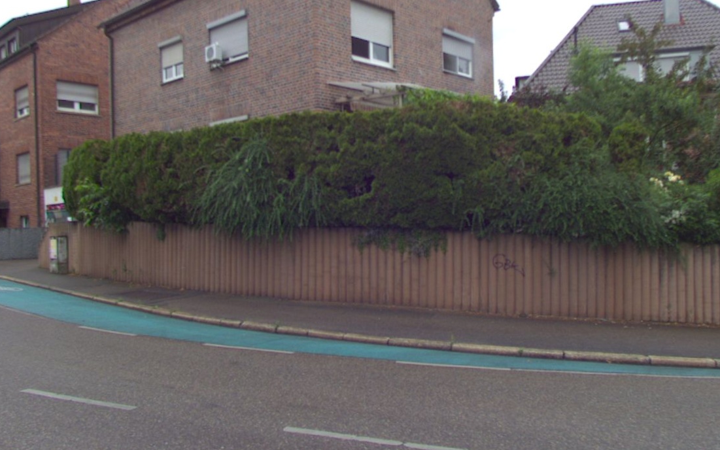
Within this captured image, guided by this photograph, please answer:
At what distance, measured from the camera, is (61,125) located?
27.7 meters

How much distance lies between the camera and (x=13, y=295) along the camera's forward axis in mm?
16103

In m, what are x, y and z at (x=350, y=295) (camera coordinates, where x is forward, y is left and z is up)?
(13.82, 0.19, -1.46)

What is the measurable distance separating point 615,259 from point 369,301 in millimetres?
4969

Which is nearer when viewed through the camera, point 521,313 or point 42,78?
point 521,313

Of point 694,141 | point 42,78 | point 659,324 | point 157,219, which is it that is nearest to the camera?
point 659,324

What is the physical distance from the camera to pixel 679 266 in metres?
12.8

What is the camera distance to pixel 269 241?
14.3 metres

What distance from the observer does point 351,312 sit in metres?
13.0

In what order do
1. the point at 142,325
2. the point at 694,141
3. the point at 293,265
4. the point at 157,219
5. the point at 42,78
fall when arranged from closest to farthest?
the point at 142,325 → the point at 293,265 → the point at 157,219 → the point at 694,141 → the point at 42,78

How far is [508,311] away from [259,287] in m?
5.49

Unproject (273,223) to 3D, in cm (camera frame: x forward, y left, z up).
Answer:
(1415, 188, 4)

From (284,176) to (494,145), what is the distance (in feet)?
14.3

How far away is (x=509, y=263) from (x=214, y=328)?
5827 millimetres

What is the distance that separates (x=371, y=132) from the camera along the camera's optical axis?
1322 centimetres

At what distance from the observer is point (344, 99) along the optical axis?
16597mm

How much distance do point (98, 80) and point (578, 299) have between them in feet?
78.0

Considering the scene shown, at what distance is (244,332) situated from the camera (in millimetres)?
11056

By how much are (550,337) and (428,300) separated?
3.19 meters

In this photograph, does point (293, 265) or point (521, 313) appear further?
point (293, 265)

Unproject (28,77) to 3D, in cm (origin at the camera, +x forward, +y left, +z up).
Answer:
(2806, 1430, 619)

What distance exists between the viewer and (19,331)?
10626mm

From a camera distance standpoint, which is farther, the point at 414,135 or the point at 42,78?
the point at 42,78
